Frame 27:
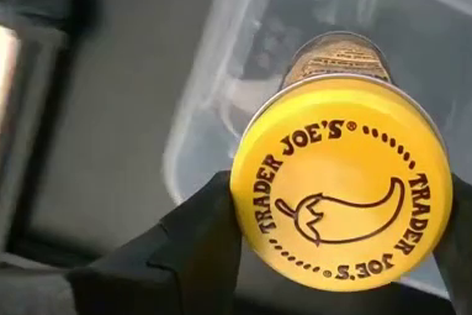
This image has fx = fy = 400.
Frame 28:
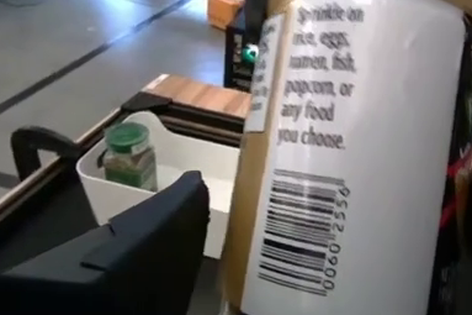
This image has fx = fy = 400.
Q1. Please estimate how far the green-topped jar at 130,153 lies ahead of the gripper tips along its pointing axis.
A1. ~283 mm

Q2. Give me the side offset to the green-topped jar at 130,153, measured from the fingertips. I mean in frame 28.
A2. Left: 185 mm

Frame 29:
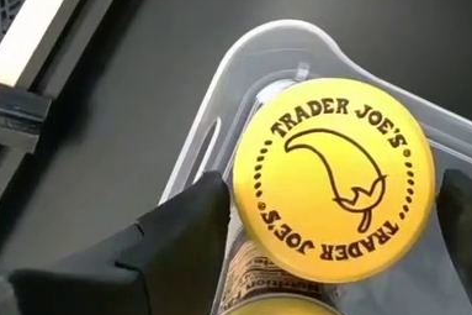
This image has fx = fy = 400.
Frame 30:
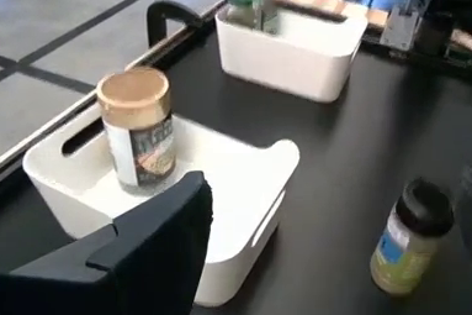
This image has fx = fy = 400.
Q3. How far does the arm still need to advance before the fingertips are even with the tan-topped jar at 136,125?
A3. ~216 mm

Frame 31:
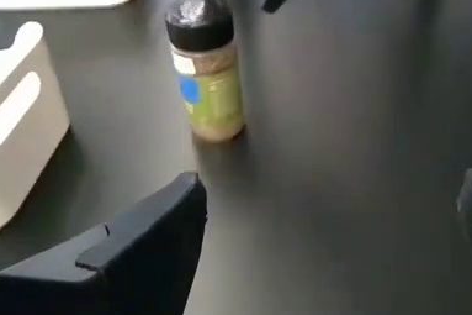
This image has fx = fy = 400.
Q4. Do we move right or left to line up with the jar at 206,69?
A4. Left

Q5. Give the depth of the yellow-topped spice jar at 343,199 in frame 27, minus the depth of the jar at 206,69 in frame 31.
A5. -185 mm

